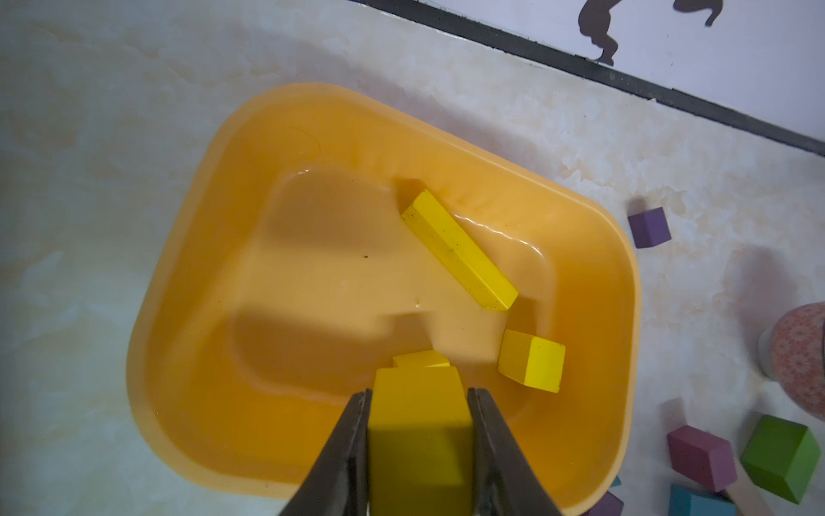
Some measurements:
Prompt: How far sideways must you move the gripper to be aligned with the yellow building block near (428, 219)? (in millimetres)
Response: 8 to the right

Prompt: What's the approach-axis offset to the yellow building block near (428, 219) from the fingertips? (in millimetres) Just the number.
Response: 105

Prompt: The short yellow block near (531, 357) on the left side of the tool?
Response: no

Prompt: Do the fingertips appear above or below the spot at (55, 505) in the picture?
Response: above

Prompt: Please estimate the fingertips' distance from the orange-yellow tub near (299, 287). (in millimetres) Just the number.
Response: 112

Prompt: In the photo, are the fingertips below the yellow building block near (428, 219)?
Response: yes

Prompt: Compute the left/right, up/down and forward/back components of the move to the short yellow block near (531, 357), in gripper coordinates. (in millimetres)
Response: 75 to the right, then 57 down, then 75 forward

